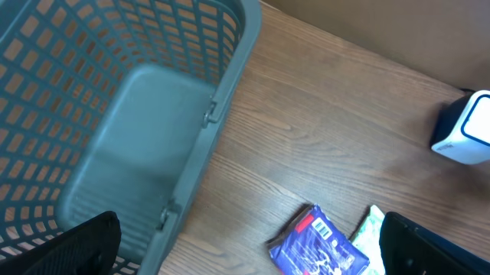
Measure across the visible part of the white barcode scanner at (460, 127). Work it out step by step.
Physical size ≈ 12.8 cm
Opposite edges: (460, 99), (460, 162)
Size in pixels = 162 − 99 = 63 px
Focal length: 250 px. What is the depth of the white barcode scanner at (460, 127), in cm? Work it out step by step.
Depth = focal length × physical size ÷ size in pixels = 250 × 12.8 ÷ 63 = 50.8 cm
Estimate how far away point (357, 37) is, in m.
0.572
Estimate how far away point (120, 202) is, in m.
0.474
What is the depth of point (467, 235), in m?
0.483
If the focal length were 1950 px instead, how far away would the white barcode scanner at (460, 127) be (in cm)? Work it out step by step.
Depth = focal length × physical size ÷ size in pixels = 1950 × 12.8 ÷ 63 = 396.2 cm
